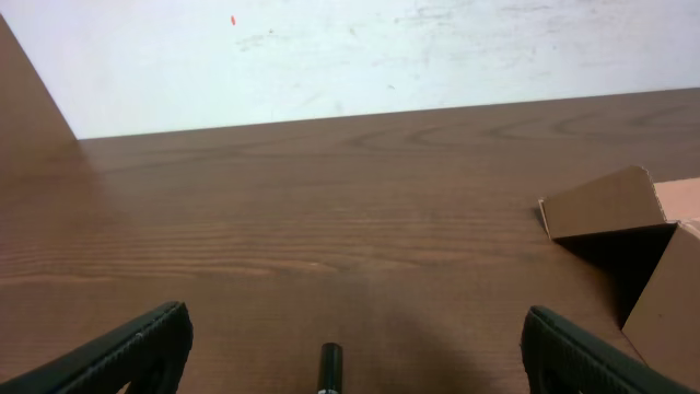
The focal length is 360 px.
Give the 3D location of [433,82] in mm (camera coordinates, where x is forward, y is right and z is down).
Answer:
(555, 126, -180)

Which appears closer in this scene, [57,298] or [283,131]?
[57,298]

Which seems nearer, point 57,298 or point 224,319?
point 224,319

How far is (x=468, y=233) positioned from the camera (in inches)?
13.55

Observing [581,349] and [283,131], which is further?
[283,131]

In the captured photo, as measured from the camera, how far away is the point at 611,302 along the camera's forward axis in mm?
267

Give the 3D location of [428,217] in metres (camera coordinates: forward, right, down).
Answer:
(0.370, 0.078, 0.020)

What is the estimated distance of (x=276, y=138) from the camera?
0.564 m

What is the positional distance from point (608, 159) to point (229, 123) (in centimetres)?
56.1

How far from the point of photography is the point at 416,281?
303 mm

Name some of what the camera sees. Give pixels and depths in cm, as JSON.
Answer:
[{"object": "white wall", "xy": [327, 44], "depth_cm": 52.7}, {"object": "container", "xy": [613, 206], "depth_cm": 23.9}]

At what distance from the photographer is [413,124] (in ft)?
1.811

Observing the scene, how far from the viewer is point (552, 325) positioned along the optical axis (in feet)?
0.267

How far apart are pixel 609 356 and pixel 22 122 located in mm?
780

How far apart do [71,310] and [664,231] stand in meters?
0.463

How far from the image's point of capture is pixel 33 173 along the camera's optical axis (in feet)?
1.831

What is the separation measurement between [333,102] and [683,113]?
50.3 cm

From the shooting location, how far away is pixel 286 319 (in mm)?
287
